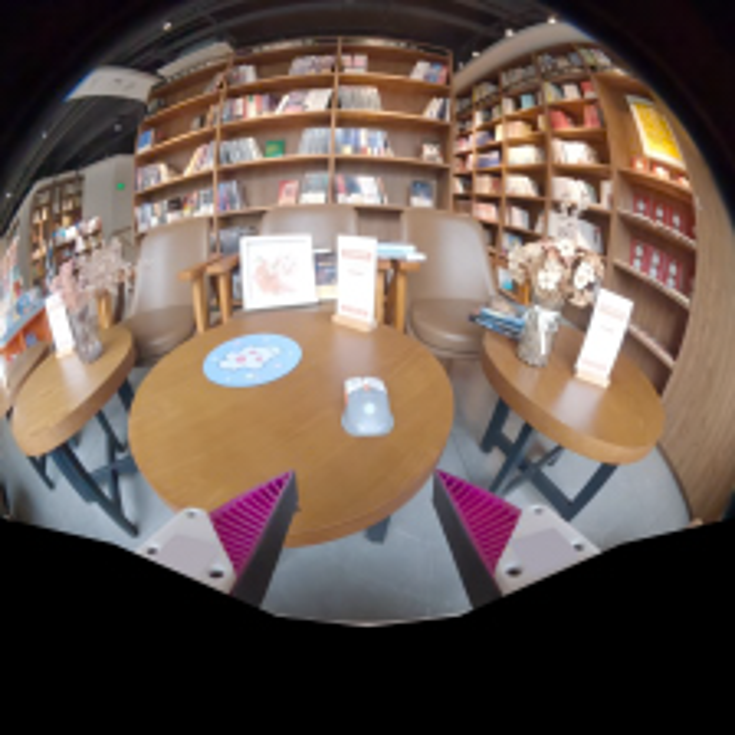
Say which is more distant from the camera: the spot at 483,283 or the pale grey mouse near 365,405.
the spot at 483,283

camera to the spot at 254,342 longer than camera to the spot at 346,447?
yes

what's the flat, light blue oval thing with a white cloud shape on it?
it looks like a mouse pad.

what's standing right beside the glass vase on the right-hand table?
a white sign in a wooden base is standing next to the vase.

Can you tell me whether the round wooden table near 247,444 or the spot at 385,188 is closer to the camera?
the round wooden table near 247,444

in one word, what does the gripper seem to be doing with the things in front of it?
reaching

